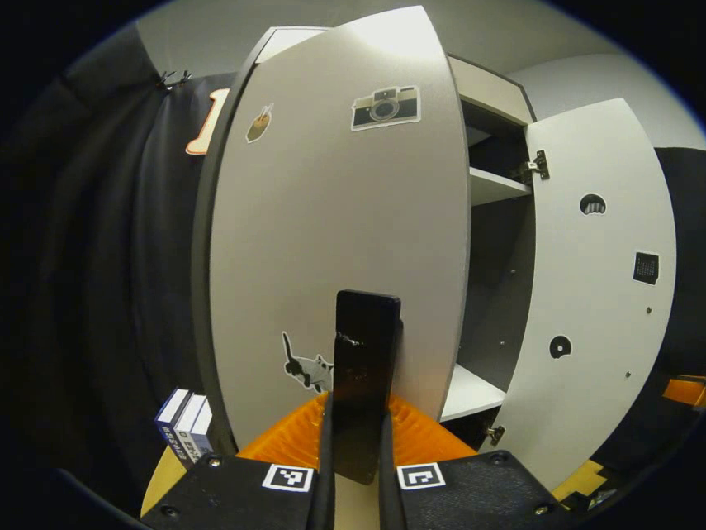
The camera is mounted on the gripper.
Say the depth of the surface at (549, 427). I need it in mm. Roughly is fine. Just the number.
246
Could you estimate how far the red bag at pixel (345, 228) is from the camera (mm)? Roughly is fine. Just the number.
no red bag in this image
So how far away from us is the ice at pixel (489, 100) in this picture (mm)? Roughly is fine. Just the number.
not found
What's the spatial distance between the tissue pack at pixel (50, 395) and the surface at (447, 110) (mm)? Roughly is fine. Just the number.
not found
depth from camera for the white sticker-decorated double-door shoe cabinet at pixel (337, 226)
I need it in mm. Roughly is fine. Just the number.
140
